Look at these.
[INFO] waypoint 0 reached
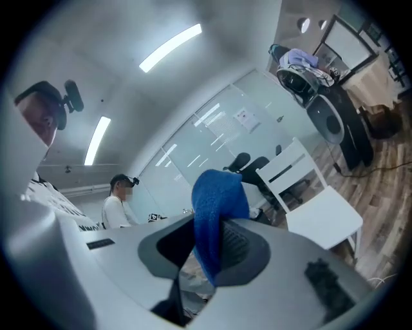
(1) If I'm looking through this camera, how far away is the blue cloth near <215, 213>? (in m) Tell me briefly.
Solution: Roughly 0.09 m.
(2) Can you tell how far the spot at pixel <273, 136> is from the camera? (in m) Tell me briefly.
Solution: Looks like 1.65 m.
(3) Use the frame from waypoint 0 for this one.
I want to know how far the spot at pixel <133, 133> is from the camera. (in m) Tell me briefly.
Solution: Depth: 2.28 m.
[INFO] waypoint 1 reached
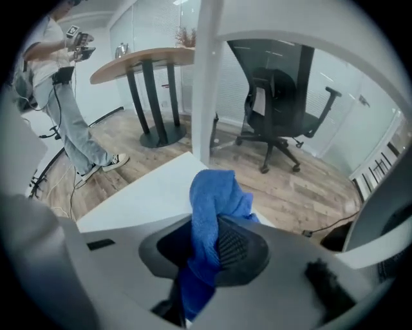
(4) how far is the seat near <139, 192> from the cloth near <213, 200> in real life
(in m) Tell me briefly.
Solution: Around 0.13 m, point to point.
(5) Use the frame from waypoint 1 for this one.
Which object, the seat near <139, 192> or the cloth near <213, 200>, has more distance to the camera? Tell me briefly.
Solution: the seat
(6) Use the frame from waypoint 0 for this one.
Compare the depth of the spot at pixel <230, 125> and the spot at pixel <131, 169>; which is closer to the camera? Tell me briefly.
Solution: The spot at pixel <230, 125> is nearer.
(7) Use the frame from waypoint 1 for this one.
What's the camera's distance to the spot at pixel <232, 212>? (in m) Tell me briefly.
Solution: Close to 0.10 m.
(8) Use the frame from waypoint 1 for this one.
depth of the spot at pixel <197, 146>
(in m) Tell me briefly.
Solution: About 0.18 m from the camera.
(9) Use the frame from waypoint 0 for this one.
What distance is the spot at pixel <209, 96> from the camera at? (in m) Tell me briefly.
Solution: That's 1.93 m.
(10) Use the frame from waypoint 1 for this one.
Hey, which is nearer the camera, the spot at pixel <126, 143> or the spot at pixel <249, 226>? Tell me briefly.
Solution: That would be the spot at pixel <249, 226>.
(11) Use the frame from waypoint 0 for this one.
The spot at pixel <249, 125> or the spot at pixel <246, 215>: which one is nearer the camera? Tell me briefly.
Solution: The closer one is the spot at pixel <246, 215>.
